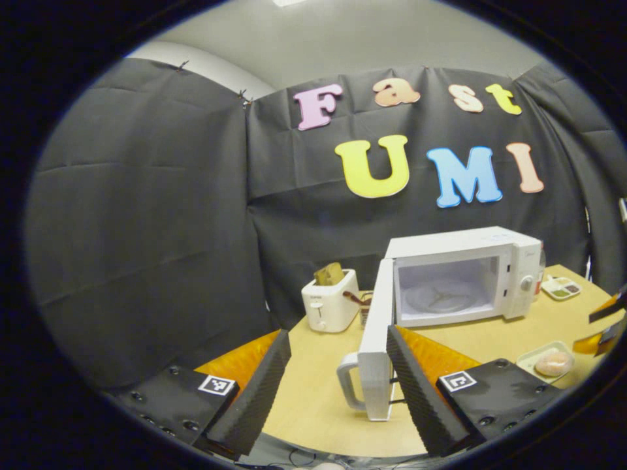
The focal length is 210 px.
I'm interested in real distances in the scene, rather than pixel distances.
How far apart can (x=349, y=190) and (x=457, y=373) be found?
0.928 m

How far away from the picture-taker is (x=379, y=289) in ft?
0.995

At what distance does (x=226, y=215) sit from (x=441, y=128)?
115.4 cm

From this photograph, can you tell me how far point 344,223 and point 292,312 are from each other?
2.007ft

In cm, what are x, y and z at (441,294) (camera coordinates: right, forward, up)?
(42.3, 57.5, -22.8)

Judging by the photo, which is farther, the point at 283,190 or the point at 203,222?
the point at 283,190

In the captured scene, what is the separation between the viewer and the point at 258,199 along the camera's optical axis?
1.037 m

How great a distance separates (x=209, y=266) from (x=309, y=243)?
0.479 m

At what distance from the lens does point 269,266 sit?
1064mm

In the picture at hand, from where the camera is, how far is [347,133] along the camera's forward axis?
94.1 cm

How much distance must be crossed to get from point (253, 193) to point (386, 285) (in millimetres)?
903

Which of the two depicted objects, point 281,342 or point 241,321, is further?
point 241,321

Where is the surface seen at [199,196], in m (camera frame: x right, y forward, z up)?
(-0.498, 0.798, 0.187)

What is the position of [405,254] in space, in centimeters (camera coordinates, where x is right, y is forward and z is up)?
(22.9, 48.5, -5.7)

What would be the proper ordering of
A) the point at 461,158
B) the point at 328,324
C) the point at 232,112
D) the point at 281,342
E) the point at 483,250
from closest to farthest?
the point at 281,342 → the point at 483,250 → the point at 328,324 → the point at 461,158 → the point at 232,112

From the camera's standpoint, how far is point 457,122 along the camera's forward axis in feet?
2.400

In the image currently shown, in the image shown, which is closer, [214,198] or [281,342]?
[281,342]

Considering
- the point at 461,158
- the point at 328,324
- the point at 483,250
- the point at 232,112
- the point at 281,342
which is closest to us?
the point at 281,342

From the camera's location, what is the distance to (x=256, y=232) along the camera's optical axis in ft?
3.430

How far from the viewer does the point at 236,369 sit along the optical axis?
0.086 meters

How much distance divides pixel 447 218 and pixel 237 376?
985mm

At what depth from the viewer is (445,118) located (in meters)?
0.755

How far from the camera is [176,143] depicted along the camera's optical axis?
27.30 inches
